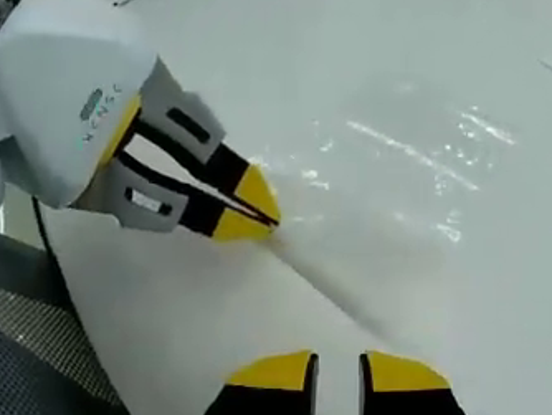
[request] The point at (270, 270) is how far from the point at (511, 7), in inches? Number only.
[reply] 27.7
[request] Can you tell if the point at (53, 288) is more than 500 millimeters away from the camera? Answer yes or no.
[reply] no
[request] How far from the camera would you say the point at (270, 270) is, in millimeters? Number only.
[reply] 223
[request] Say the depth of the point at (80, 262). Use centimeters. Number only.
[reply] 25.0
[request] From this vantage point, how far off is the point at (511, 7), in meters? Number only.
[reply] 0.500
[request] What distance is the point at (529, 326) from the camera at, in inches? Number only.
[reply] 6.4
